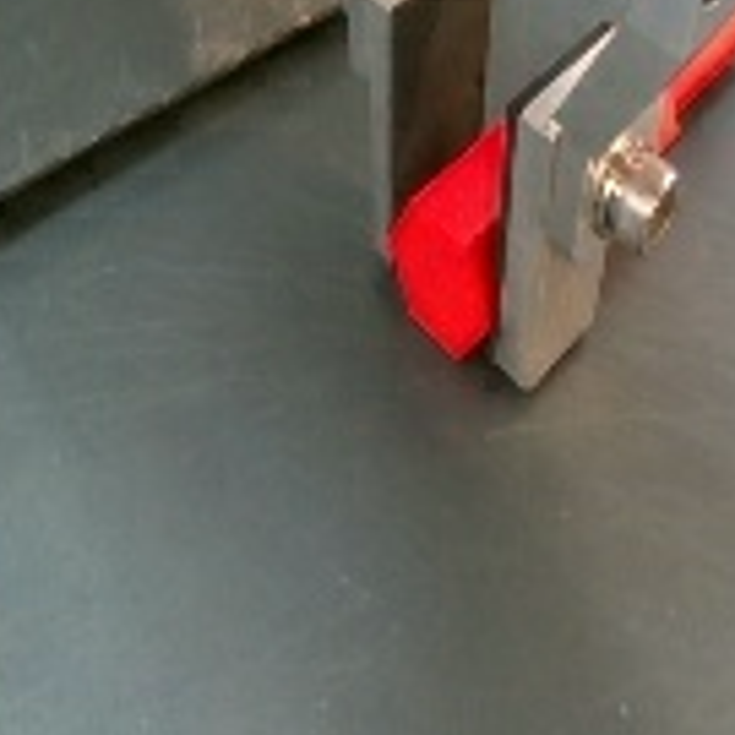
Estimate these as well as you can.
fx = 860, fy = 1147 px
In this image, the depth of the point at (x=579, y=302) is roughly 139mm.
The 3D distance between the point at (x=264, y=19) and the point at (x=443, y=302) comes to 72mm.
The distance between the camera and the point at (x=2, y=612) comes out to 126mm.
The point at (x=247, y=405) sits 143mm from the camera.
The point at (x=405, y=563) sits 127mm from the camera.
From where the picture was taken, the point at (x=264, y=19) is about 182mm away.
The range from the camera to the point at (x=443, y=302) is 138mm.
